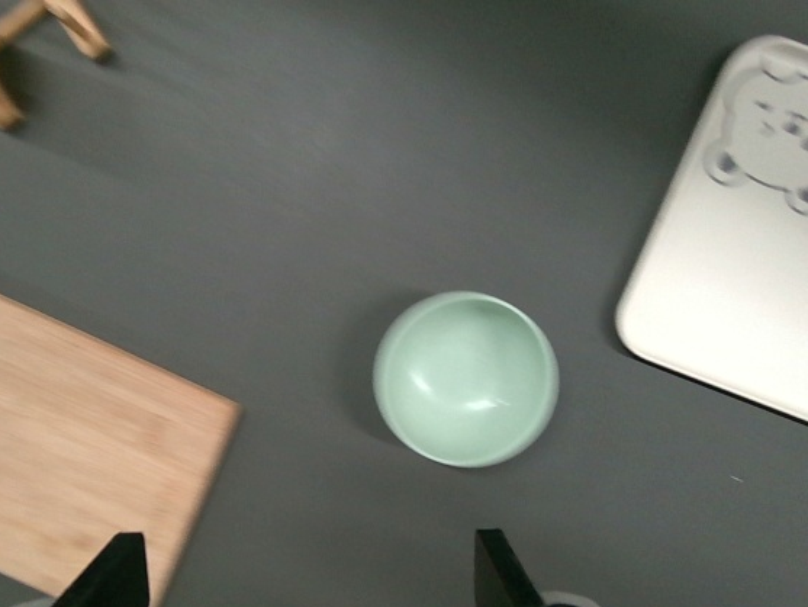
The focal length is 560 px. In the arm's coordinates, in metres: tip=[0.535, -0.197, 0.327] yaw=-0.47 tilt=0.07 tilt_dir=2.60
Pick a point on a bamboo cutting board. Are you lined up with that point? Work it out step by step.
Bamboo cutting board: pixel (35, 442)
Spot straight below the gripper: (363, 393)
Gap right in the picture ≈ -0.297 m
Gap up in the picture ≈ -0.040 m
Picture right, in the arm's axes = (cos(yaw), sin(yaw)) = (cos(-0.47), sin(-0.47)) = (0.892, -0.453)
Picture up, in the arm's axes = (-sin(yaw), cos(yaw)) = (0.453, 0.892)
Move = gap right × picture right + gap up × picture up = -0.297 × (0.892, -0.453) + (-0.040) × (0.453, 0.892) = (-0.283, 0.099) m
New position = tip + move = (0.535, -0.197) + (-0.283, 0.099) = (0.252, -0.098) m
Distance to move = √((-0.283)² + 0.099²) = 0.300 m
Lined up (within 0.02 m)? 0.300 ≥ 0.02, so no
